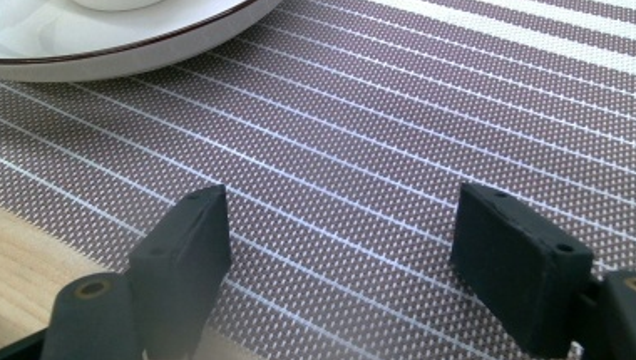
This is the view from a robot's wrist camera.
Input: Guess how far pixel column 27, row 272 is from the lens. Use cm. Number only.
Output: 10.3
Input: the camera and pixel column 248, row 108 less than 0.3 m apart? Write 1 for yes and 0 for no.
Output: 1
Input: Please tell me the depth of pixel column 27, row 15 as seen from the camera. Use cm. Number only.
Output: 15.3
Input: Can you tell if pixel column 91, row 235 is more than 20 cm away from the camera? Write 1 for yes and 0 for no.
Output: 0
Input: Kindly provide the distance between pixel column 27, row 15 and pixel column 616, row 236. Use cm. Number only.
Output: 23.5
